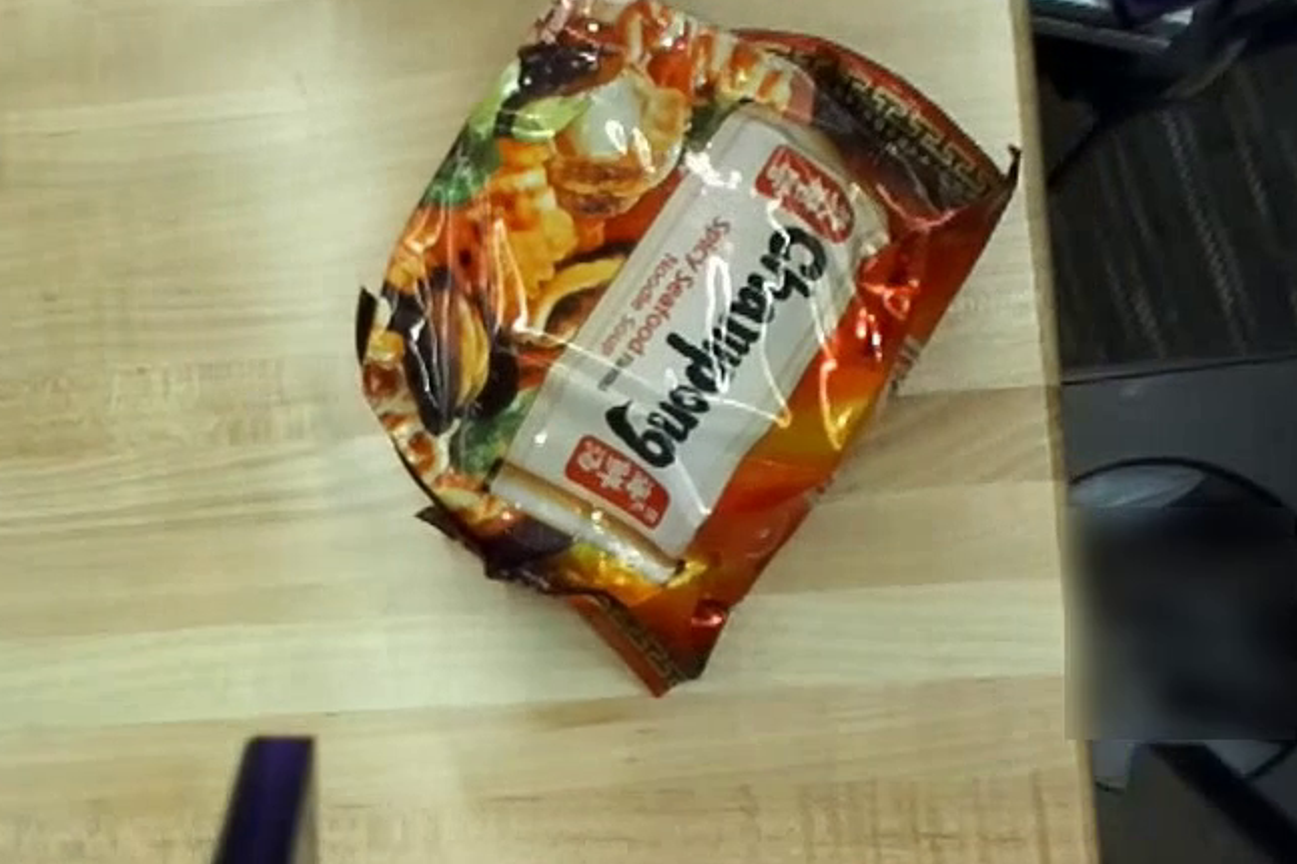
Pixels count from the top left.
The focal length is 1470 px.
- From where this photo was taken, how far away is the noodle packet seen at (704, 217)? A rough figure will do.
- 15in
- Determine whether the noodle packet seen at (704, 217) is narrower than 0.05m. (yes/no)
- No
